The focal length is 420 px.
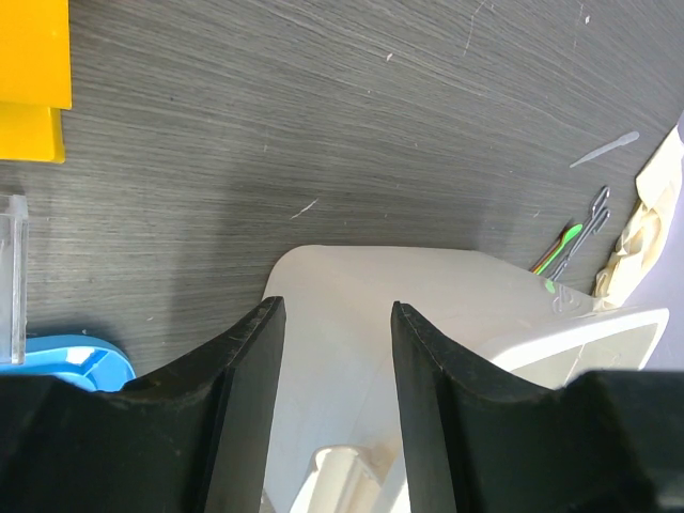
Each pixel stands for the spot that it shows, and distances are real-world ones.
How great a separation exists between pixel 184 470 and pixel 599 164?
0.643 metres

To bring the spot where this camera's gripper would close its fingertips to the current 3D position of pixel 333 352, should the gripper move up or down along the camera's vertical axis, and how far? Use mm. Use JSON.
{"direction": "down", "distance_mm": 36}

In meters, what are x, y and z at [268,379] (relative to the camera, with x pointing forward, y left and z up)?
(0.115, 0.020, -0.033)

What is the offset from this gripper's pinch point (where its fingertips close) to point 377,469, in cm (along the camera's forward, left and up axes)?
(3.9, -1.8, -7.9)

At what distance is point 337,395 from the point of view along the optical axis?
23.0 cm

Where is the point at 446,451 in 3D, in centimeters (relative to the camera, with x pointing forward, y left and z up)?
(7.0, -1.7, -3.2)

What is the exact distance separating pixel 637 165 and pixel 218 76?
26.34 inches

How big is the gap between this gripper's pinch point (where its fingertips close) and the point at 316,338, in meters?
0.108

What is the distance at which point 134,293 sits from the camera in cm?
25.5

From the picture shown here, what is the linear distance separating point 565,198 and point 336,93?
39.9 cm

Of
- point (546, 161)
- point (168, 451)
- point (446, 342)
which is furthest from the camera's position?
point (546, 161)

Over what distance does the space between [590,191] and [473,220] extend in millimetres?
257

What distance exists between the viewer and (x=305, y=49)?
25.6 cm

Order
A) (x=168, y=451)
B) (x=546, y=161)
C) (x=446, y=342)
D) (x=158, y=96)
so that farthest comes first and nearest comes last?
(x=546, y=161) > (x=158, y=96) > (x=446, y=342) > (x=168, y=451)

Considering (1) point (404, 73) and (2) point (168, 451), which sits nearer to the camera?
(2) point (168, 451)

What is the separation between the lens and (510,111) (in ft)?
1.315

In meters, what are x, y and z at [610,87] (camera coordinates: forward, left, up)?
(0.497, -0.322, 0.205)

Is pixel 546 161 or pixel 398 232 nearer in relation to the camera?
pixel 398 232

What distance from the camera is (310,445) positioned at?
0.244 m

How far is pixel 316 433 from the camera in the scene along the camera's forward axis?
0.787ft

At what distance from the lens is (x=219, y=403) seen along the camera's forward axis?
6.9cm

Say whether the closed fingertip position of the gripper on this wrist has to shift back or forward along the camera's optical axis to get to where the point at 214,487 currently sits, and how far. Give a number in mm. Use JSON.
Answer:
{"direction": "back", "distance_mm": 77}

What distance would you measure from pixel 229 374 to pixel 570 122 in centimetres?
51.8

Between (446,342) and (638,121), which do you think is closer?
(446,342)

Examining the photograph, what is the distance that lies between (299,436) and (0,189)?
0.204 metres

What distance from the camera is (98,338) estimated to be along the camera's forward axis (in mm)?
253

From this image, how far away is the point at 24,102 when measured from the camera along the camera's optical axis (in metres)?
0.117
